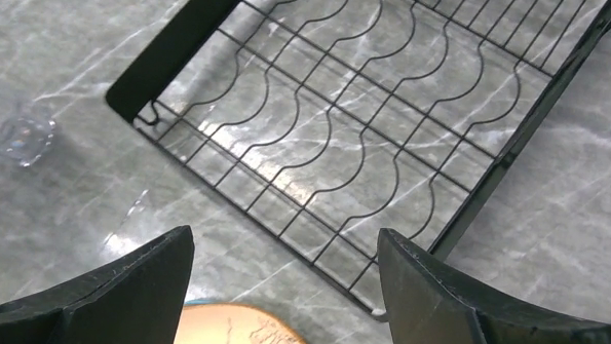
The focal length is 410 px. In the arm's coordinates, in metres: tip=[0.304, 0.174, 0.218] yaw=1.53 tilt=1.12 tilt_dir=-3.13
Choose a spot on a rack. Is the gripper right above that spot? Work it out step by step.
Rack: at (349, 97)
Spot straight below the gripper: (322, 266)
Error right in the image: about 0.029 m
Error up in the image: about 0.156 m
Image right, in the arm's axes = (cos(yaw), sin(yaw)) = (cos(1.53), sin(1.53)) = (0.041, 0.999)
Image up, in the arm's axes = (-sin(yaw), cos(yaw)) = (-0.999, 0.041)
Move = error right * image right + error up * image up = 0.029 * (0.041, 0.999) + 0.156 * (-0.999, 0.041) = (-0.155, 0.035) m
New position = tip + move = (0.304, 0.174) + (-0.155, 0.035) = (0.149, 0.209) m
Length of the move = sqrt((-0.155)^2 + 0.035^2) = 0.159 m
Lined up (within 0.02 m)? 0.159 >= 0.02, so no
